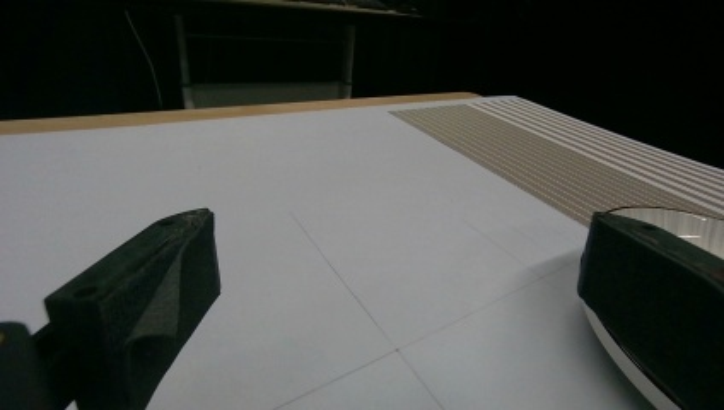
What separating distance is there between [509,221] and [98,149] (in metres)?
0.360

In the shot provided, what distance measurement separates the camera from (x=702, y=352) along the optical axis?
0.063 metres

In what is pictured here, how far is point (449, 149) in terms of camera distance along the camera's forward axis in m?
0.418

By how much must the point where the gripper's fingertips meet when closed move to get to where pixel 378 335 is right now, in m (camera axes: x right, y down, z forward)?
(-0.001, 0.060, 0.077)

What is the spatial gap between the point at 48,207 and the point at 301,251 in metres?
0.174

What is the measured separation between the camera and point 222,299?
0.199m

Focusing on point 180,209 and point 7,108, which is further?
point 7,108

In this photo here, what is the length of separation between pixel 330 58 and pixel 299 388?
1.764 meters

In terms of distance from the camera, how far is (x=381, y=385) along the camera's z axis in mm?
168

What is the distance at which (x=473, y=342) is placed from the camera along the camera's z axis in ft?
0.636

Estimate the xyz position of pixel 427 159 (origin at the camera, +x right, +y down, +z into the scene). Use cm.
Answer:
(6.8, -4.8, 38.8)

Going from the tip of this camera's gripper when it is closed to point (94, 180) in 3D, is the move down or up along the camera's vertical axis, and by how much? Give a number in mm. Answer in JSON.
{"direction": "up", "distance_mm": 27}

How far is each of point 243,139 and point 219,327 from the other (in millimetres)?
241

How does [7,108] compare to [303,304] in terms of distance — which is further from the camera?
[7,108]

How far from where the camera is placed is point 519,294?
229mm

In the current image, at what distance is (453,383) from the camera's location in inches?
6.77

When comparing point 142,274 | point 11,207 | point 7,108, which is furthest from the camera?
point 7,108

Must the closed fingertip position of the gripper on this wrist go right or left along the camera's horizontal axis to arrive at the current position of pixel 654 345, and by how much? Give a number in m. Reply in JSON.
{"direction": "right", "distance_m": 0.047}

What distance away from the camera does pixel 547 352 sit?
19.3 centimetres

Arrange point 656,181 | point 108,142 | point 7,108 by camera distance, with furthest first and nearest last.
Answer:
point 7,108 → point 656,181 → point 108,142

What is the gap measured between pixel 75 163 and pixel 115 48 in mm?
1330

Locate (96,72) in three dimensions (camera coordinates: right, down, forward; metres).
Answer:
(-0.960, -0.480, 1.327)

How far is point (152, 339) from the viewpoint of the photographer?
0.063 meters

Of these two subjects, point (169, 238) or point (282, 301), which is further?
point (282, 301)

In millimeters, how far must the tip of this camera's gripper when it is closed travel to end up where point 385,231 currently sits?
157

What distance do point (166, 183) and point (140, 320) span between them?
262 mm

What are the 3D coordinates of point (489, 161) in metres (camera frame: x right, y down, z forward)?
(0.136, -0.047, 0.398)
